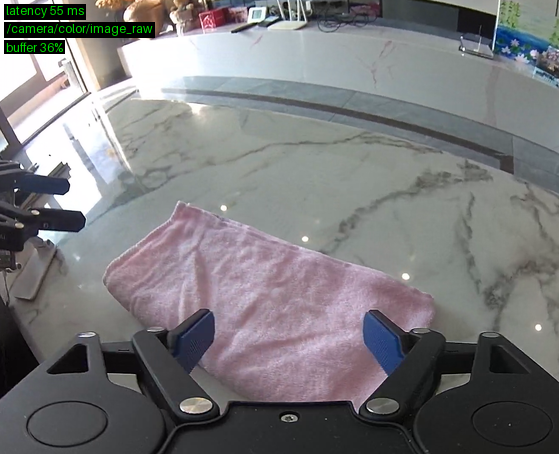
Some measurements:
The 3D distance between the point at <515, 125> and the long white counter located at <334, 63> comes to 89.2 centimeters.
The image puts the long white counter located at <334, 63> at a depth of 138.1 centimeters.
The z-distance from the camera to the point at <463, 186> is 39.3 centimeters.
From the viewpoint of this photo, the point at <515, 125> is 106.2 centimeters away.
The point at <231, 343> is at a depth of 27.1 centimeters.
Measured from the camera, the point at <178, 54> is 182.7 centimeters away.
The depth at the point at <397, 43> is 114.6 centimeters.
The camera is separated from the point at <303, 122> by 54.8 centimeters.
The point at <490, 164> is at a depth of 98.6 centimeters.
